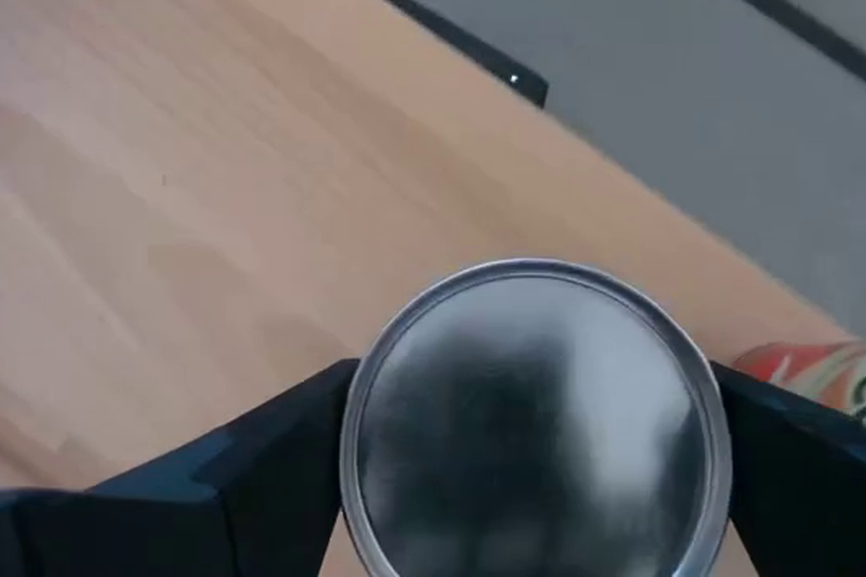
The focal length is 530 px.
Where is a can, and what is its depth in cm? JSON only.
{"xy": [535, 460], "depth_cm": 8.6}
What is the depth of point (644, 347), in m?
0.090
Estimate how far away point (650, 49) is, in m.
1.242
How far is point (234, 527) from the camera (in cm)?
6.2
